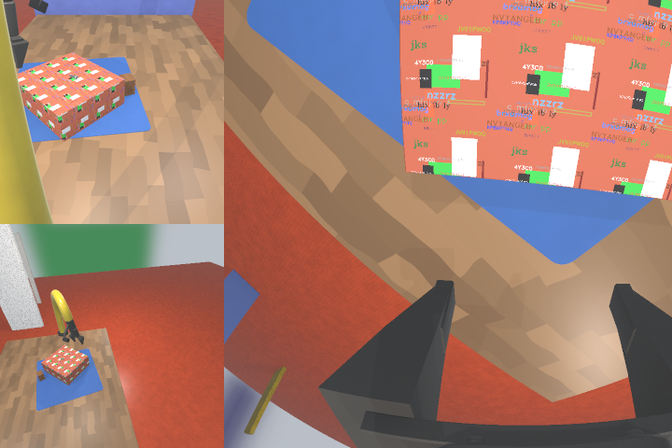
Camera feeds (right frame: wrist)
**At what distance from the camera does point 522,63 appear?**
5.6 in.

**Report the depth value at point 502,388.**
68.2 in.

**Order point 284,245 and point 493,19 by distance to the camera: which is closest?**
Point 493,19.

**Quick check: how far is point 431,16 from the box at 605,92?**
3.7 in.

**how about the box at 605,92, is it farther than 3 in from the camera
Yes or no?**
Yes.

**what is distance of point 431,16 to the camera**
5.5 in.

